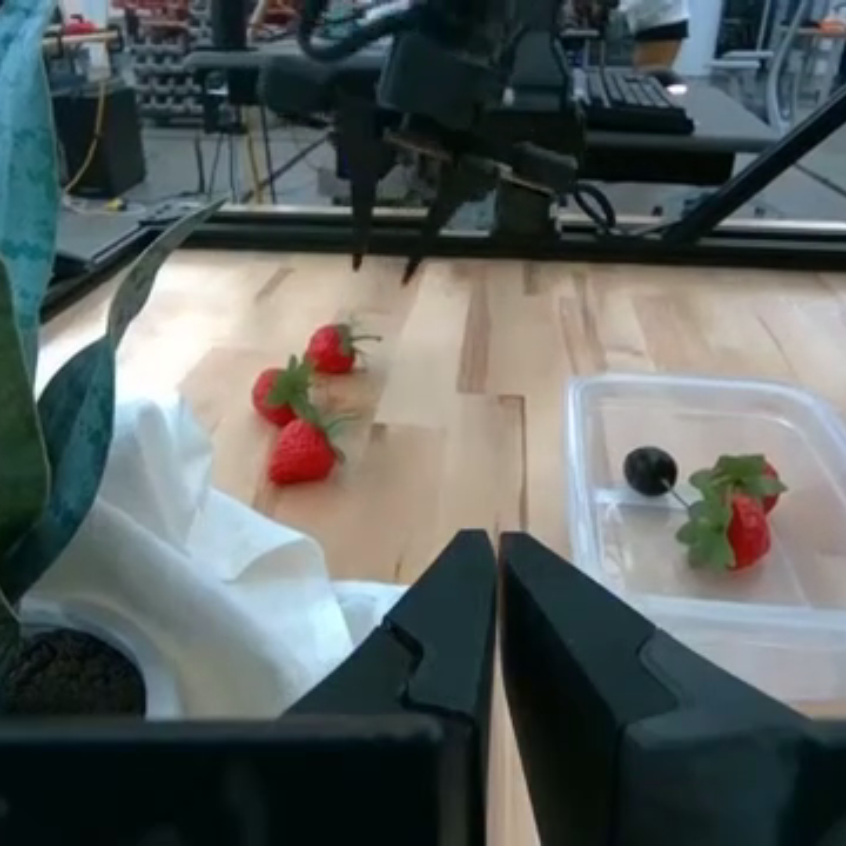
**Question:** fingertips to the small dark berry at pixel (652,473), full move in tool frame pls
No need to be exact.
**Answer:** right: 4 in; down: 4 in; forward: 10 in

